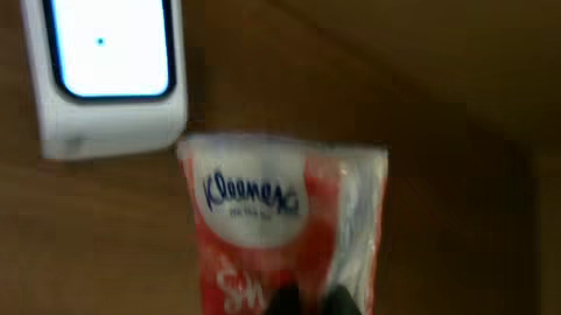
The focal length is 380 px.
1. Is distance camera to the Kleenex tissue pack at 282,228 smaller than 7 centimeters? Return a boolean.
False
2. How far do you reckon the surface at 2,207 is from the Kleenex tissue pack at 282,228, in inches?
10.0 inches
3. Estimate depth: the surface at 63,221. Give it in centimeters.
28.1 centimeters
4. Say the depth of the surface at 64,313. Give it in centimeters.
27.2 centimeters
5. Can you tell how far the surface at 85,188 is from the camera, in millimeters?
292 millimeters
